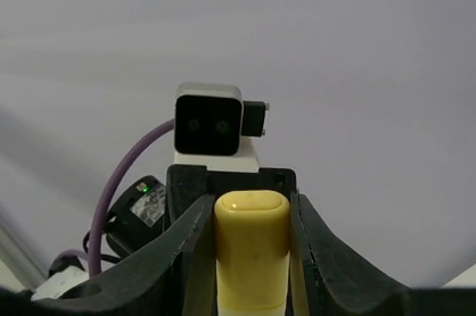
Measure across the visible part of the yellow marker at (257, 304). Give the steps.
Physical size ≈ 2.1 cm
Opposite edges: (219, 304), (285, 304)
Size in pixels = 285 − 219 = 66 px
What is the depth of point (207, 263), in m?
0.117
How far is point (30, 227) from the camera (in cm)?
79.1
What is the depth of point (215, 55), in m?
0.710
